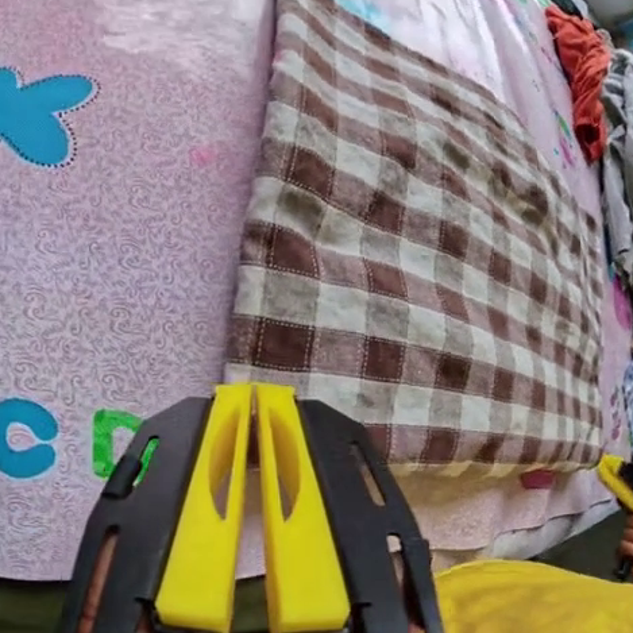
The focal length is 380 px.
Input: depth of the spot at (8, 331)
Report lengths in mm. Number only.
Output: 178
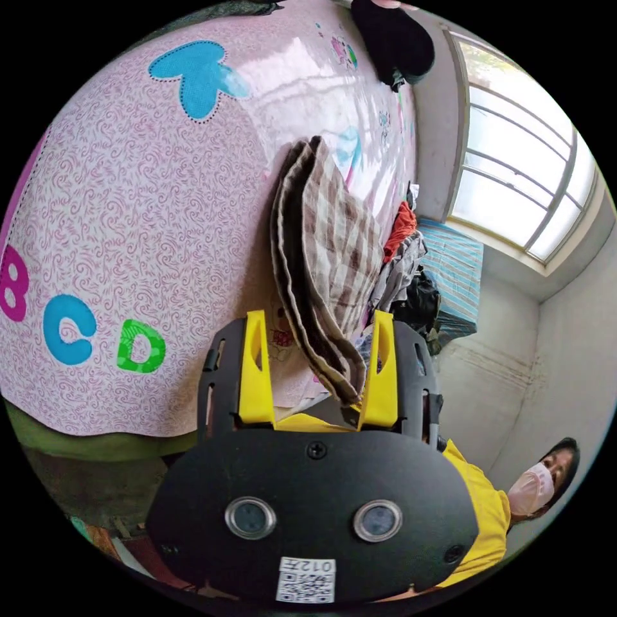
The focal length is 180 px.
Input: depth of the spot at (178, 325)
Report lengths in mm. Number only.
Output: 139
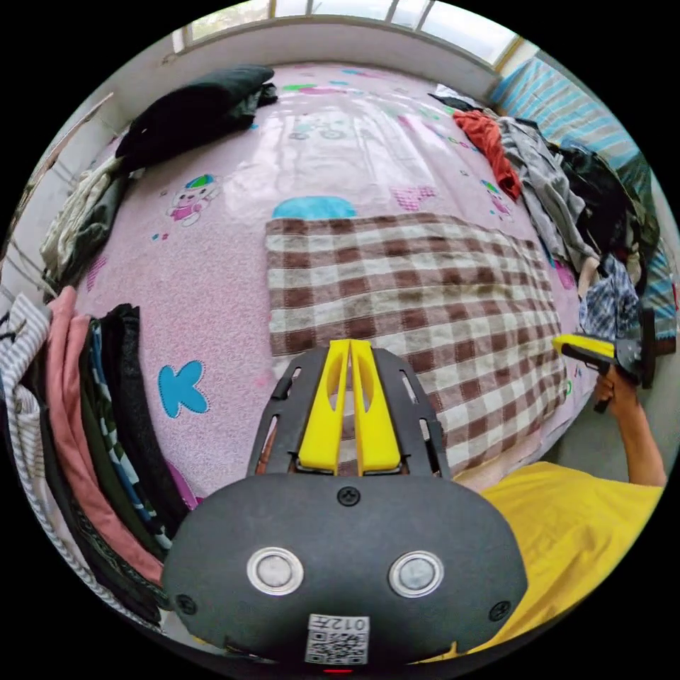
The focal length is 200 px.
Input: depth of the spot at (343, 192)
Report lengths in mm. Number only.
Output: 312
